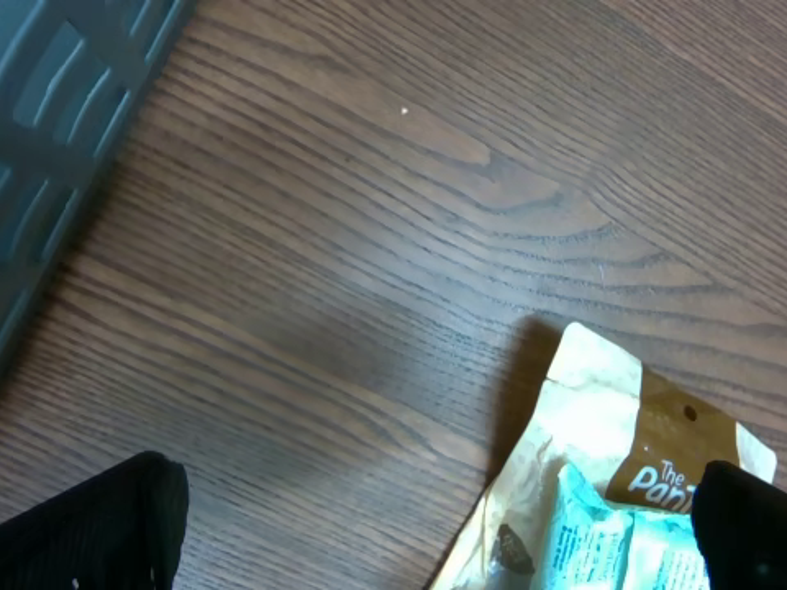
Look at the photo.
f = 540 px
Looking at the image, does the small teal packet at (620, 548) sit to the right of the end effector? yes
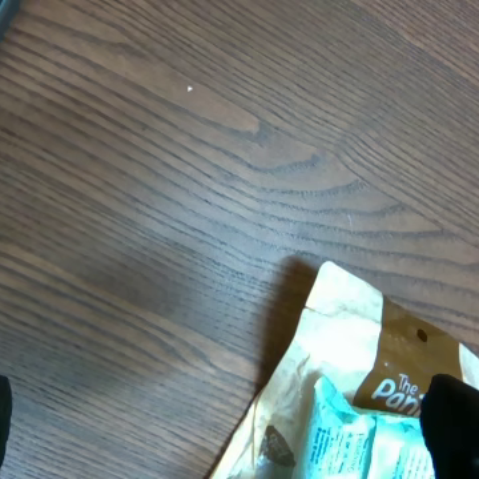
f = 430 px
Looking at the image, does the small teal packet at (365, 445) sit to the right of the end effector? yes
